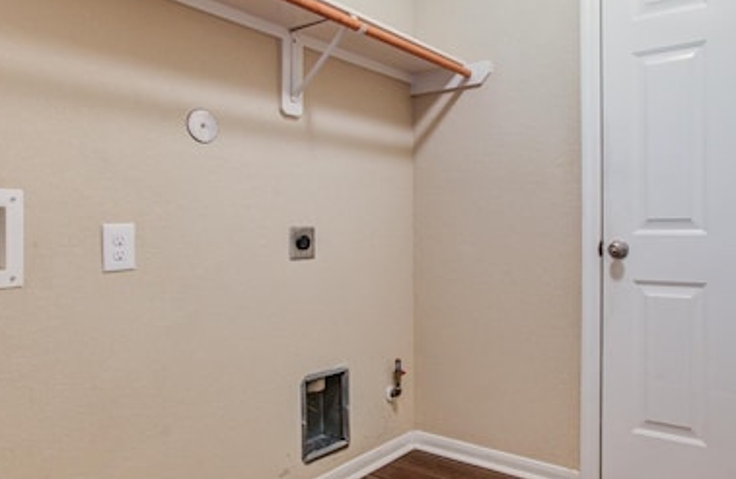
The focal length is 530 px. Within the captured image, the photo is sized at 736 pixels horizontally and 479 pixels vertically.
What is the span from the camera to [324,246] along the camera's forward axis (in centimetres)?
205

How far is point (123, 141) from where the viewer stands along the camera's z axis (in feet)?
5.03

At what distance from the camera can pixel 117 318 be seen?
5.02 ft

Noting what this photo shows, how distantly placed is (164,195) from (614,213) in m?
1.48

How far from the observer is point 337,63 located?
2.06 metres

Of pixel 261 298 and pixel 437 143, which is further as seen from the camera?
pixel 437 143

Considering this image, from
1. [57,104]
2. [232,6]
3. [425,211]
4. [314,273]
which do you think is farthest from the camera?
[425,211]

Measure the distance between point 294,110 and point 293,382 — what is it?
37.5 inches

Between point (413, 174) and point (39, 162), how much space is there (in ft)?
4.66

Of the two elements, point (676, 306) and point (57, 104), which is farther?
point (676, 306)

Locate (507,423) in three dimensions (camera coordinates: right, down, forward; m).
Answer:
(0.58, 0.75, 2.14)

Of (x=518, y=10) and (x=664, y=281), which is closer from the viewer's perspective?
(x=664, y=281)

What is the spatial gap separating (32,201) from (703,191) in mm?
1917

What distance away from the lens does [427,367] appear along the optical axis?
2.39 m

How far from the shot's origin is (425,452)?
2.36m

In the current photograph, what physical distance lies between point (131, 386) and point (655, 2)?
204 cm

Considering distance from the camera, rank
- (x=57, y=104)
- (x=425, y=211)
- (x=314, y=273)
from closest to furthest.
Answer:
(x=57, y=104) → (x=314, y=273) → (x=425, y=211)

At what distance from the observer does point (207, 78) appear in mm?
1694

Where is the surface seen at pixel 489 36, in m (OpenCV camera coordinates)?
(0.51, -0.84, 2.15)

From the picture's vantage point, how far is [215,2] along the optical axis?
168 cm

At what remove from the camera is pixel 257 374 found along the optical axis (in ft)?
6.02

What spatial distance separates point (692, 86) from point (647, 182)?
35 centimetres

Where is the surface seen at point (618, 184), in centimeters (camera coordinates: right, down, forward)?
(91, -20, 182)
